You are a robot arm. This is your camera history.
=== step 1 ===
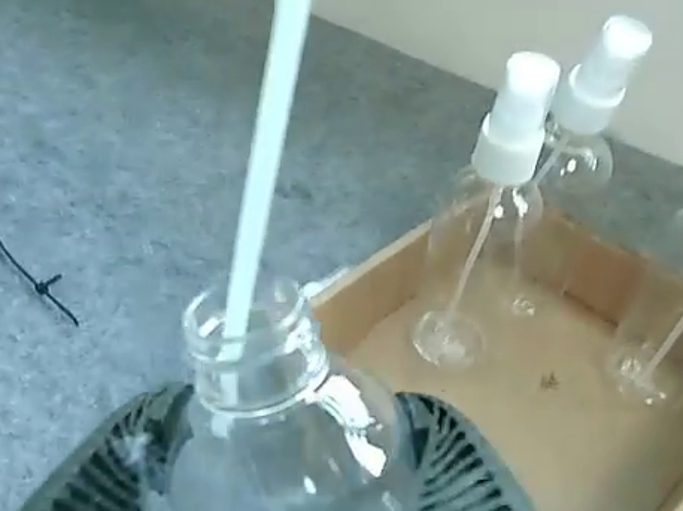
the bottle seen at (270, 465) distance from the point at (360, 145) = 14.2 inches.
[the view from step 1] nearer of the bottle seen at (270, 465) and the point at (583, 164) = The bottle seen at (270, 465).
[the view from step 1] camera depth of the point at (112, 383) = 11.5 inches.
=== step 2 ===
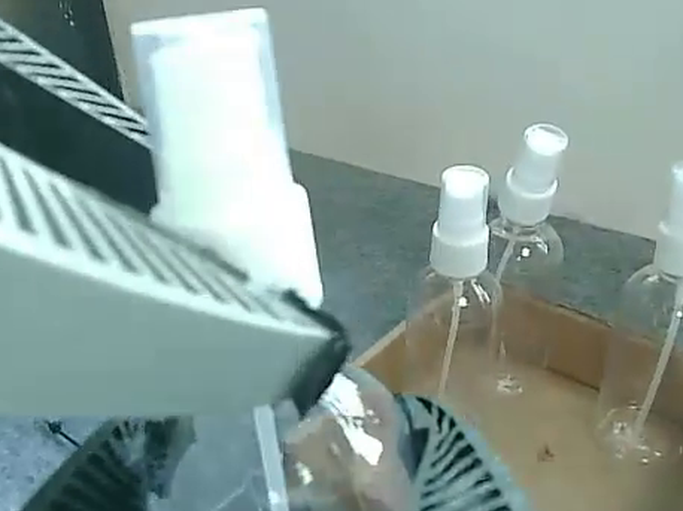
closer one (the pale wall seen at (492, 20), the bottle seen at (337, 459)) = The bottle.
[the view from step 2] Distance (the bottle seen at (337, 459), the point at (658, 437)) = 10.0 inches.
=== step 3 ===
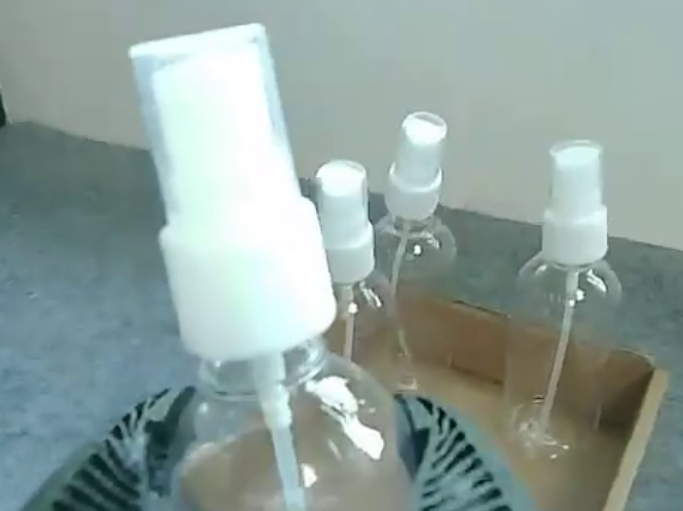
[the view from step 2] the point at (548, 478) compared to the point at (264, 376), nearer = The point at (264, 376).
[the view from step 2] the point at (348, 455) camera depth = 4.2 inches.
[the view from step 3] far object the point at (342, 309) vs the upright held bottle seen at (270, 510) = The point at (342, 309).
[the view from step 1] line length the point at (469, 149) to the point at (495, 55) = 3.9 inches.
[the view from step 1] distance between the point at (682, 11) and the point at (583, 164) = 7.8 inches.
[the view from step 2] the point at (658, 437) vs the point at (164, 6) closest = The point at (658, 437).
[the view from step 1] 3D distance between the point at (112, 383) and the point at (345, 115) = 10.3 inches.
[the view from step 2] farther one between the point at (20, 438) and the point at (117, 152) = The point at (20, 438).
